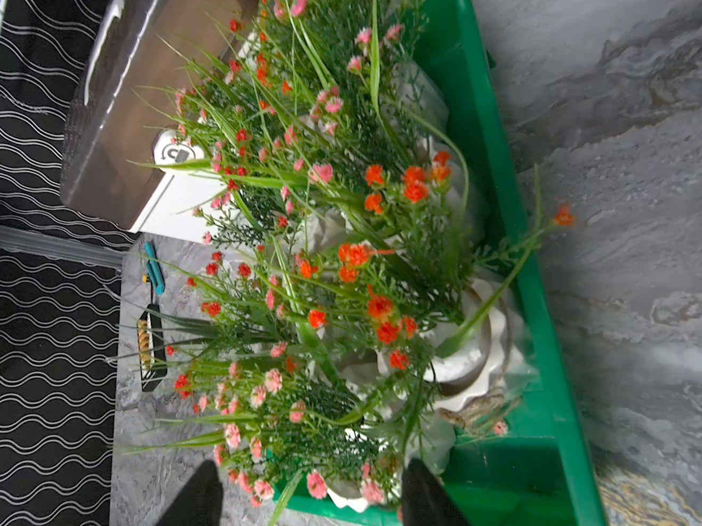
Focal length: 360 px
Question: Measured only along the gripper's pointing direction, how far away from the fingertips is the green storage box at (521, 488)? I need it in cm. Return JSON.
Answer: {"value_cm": 9.3}

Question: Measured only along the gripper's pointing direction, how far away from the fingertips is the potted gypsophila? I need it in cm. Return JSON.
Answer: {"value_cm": 9.5}

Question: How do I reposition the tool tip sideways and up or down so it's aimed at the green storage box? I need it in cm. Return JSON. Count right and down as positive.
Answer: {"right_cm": 13.7, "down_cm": 13.4}

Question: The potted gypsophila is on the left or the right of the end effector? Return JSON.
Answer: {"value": "right"}

